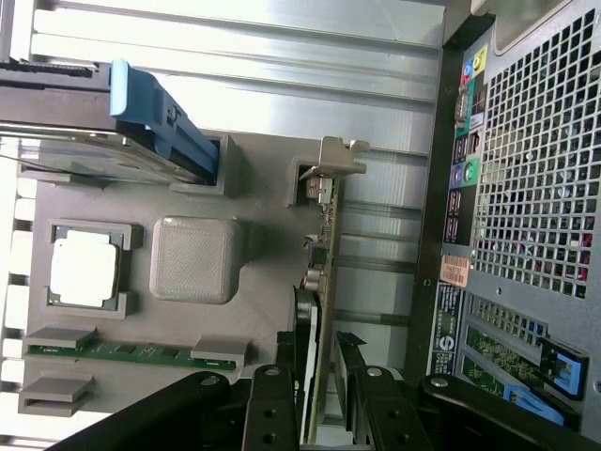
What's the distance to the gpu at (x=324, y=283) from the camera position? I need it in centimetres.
19 centimeters
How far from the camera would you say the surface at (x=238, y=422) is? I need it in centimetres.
10 centimeters
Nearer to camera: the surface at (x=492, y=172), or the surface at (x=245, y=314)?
the surface at (x=492, y=172)
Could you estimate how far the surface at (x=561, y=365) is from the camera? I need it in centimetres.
13 centimeters
